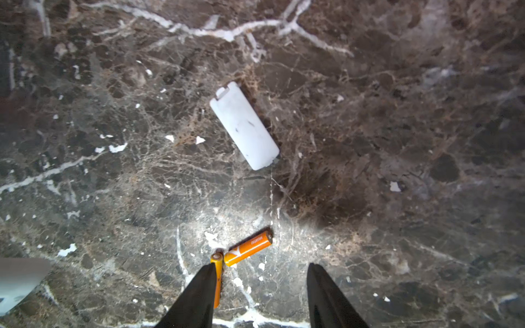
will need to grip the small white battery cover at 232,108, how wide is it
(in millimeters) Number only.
25

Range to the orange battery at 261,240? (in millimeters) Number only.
142

